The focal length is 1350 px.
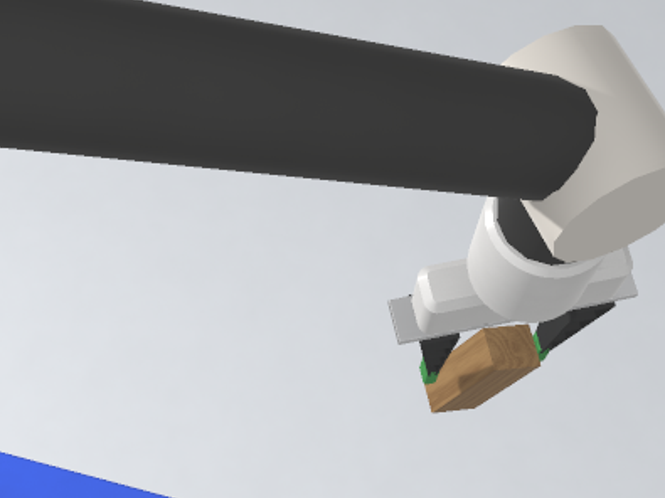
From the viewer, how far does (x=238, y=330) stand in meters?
1.905

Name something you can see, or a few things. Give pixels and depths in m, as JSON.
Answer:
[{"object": "block", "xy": [484, 367], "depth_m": 0.790}]

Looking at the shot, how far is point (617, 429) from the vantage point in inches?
74.25

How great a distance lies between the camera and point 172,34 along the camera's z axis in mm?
381

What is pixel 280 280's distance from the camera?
1.950 m

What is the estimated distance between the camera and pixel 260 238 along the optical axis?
1.980 metres
